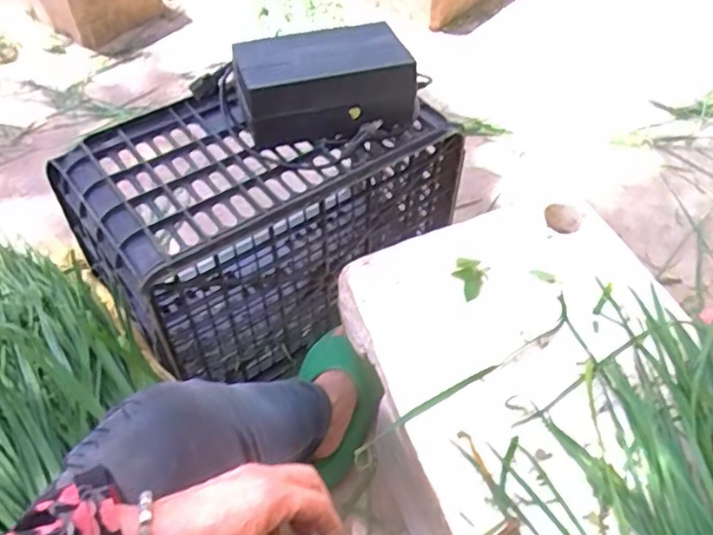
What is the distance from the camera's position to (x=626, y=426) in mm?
601

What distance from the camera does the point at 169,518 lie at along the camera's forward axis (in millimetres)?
353

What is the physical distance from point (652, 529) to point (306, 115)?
56.6 centimetres

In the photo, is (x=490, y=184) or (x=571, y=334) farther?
(x=490, y=184)

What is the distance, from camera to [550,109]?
4.446 ft

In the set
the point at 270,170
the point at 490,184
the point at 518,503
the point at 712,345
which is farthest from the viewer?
the point at 490,184

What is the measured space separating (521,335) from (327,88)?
14.26 inches

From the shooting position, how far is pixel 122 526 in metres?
0.342

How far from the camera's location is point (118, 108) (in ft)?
4.490

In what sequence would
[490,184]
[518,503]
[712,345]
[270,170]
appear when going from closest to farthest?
[518,503]
[712,345]
[270,170]
[490,184]

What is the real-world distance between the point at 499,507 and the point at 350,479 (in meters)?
0.291

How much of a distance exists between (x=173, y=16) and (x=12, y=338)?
1.121m

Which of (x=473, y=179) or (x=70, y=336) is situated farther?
(x=473, y=179)

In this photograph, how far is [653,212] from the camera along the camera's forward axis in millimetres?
1133

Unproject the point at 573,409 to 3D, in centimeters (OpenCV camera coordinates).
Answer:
(22.1, 14.5, 61.6)

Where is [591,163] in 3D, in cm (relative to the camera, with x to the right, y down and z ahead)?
(47.8, -21.1, 122.5)

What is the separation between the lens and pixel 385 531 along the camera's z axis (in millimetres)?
767

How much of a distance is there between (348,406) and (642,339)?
35.9 cm

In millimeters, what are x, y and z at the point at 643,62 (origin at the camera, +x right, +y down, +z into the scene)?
(748, -533, 1572)

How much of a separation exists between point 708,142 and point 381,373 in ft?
3.294

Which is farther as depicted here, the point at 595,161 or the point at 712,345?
the point at 595,161

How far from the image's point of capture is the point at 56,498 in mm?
360

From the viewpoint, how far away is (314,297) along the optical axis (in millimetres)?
843
